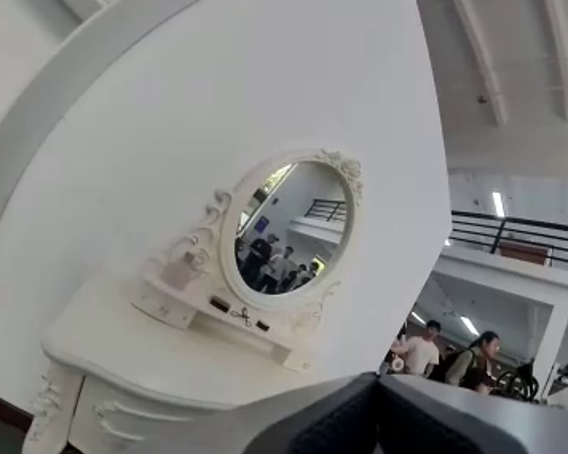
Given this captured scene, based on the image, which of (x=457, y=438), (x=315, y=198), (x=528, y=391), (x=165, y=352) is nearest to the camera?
(x=457, y=438)

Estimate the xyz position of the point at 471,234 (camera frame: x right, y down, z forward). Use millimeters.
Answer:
(2976, 61, 3091)

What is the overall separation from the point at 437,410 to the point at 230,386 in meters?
0.706

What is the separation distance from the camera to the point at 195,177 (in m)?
0.817

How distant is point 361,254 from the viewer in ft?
3.664

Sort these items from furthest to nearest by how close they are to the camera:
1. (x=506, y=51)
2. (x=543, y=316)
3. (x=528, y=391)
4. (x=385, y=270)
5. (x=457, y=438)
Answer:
(x=506, y=51) > (x=543, y=316) > (x=385, y=270) > (x=528, y=391) > (x=457, y=438)

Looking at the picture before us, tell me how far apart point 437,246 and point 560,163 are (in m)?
4.053

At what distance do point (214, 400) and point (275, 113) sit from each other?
0.914m

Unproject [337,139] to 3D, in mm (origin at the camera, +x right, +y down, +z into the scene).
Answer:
(212, -381, 1005)

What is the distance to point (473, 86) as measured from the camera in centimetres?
358.1

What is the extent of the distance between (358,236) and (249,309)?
0.577m

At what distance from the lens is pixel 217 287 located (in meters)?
0.853

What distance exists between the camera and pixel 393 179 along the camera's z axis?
1172 millimetres

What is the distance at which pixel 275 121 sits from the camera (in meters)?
0.896

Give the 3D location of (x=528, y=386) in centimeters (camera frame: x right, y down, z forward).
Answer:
(31.0, 21.6, 16.5)

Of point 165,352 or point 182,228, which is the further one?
point 182,228

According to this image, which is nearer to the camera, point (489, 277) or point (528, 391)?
point (528, 391)

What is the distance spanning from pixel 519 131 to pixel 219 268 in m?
5.725

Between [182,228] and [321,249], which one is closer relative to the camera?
[182,228]

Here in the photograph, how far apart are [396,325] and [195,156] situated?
4.633 feet

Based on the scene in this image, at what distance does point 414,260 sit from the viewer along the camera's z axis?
133.7 centimetres

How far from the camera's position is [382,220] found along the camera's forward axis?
1.158 metres

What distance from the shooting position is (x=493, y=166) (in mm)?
3579
